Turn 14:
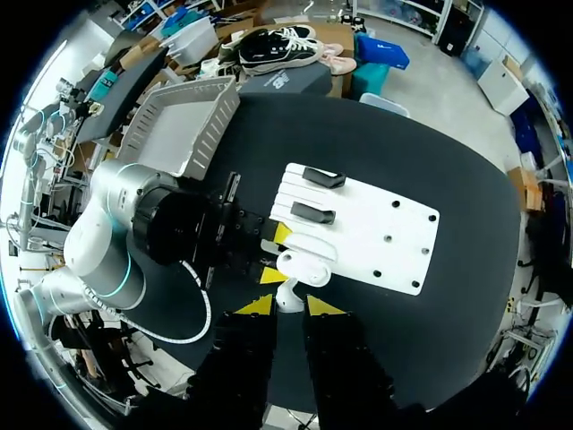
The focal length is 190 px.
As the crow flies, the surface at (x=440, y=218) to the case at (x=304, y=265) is 11.8in.
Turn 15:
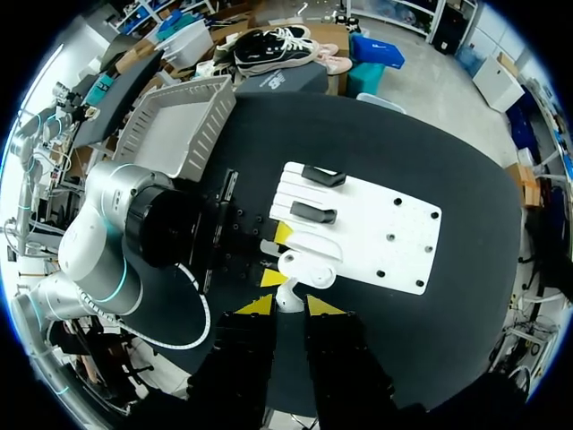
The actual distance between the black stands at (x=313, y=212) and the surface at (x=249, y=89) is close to 20.6in.
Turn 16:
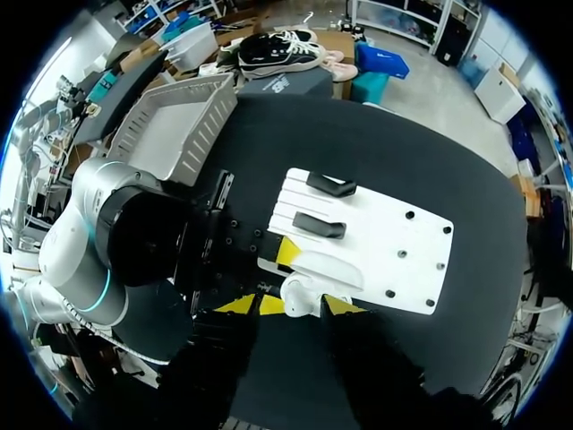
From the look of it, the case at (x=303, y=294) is 4.6in from the camera.
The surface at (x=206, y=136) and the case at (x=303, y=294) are 12.6in apart.
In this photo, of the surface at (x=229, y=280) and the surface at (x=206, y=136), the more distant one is the surface at (x=206, y=136).
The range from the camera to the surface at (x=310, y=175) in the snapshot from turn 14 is 11.4in.
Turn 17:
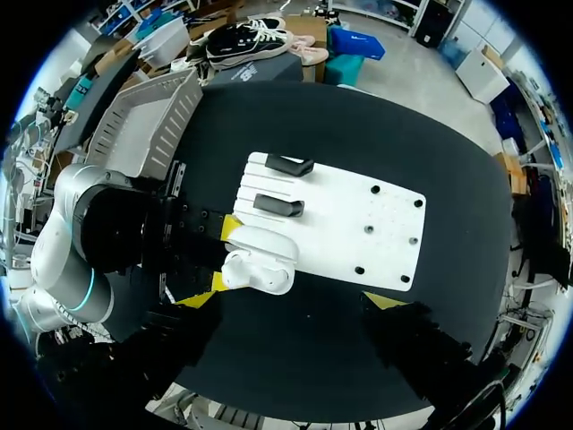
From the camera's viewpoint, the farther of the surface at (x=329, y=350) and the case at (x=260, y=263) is the surface at (x=329, y=350).
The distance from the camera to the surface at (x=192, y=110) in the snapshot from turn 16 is 14.2in.
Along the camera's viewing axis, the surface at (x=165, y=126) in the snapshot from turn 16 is 14.6in out.
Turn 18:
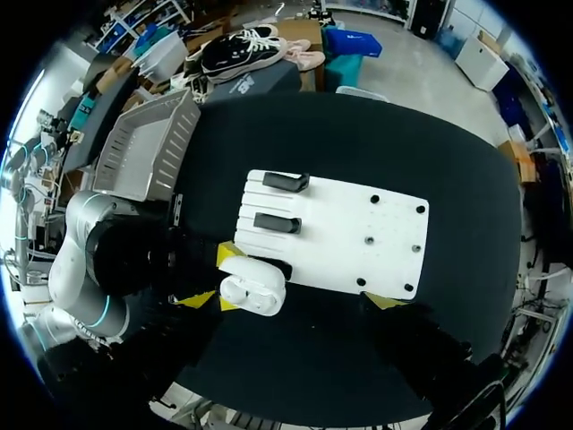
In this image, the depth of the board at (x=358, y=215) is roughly 10.3in.
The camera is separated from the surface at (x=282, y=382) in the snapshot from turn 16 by 9.4in.
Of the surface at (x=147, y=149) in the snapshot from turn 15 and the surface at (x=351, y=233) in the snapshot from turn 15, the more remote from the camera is the surface at (x=147, y=149) in the snapshot from turn 15.
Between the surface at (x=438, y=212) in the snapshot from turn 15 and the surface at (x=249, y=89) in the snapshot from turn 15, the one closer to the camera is the surface at (x=438, y=212) in the snapshot from turn 15.
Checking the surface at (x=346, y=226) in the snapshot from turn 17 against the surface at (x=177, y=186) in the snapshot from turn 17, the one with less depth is the surface at (x=177, y=186) in the snapshot from turn 17.
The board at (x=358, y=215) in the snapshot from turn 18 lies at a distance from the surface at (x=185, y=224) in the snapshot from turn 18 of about 11.8in.
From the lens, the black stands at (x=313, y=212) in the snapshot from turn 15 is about 10.8in away.
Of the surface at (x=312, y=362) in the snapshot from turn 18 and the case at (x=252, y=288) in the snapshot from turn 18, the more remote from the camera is the surface at (x=312, y=362) in the snapshot from turn 18.
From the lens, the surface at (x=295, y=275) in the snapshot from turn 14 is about 6.3in away.
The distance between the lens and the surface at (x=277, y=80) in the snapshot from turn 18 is 18.3in.
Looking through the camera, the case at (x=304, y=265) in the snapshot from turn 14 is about 6.3in away.
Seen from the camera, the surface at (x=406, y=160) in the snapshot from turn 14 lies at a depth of 11.7in.
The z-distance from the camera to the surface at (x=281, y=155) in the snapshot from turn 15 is 12.9in.
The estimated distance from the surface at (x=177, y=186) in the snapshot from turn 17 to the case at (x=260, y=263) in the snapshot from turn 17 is 4.3in.
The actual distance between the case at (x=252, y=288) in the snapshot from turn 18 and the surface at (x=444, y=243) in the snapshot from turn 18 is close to 12.1in.
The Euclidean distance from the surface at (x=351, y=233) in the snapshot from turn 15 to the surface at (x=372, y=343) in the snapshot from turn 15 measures 8.1in.
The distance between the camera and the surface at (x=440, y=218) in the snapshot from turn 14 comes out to 10.9in.
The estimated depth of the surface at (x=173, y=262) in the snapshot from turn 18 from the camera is 6.3in.
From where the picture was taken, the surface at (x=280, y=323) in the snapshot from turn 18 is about 10.7in away.
